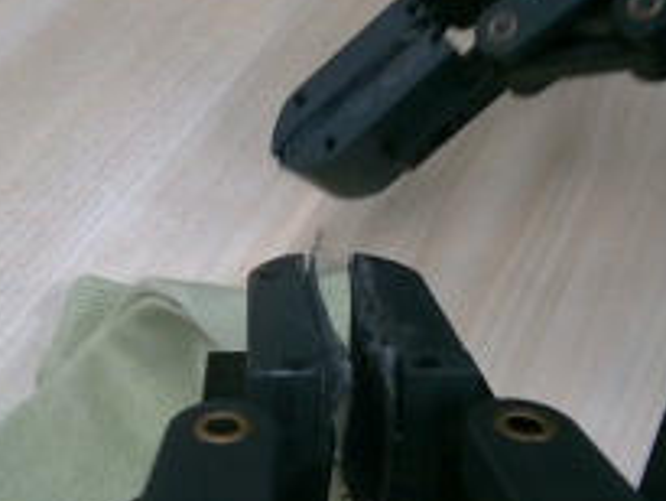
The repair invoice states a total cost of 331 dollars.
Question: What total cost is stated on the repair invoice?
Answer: The total cost stated is 331 dollars.

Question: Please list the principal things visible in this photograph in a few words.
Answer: Two black robotic grippers, pale green cloth, wood-grain surface

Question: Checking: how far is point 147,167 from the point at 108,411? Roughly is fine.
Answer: ~0.06 m

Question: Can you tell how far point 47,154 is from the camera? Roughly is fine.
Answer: ~0.17 m

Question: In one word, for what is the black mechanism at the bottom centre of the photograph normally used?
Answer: Grasping

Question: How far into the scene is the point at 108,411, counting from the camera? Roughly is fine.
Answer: ~0.14 m

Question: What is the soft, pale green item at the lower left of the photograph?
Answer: It is a piece of fabric.

